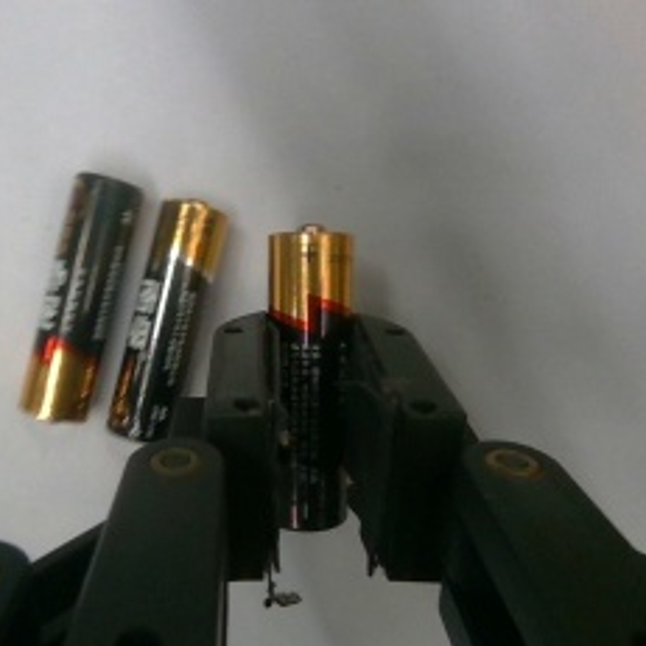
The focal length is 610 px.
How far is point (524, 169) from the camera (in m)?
0.137
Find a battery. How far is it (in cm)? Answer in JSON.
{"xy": [107, 199], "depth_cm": 11.8}
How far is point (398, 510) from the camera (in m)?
0.075
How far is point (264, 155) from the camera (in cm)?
13.2
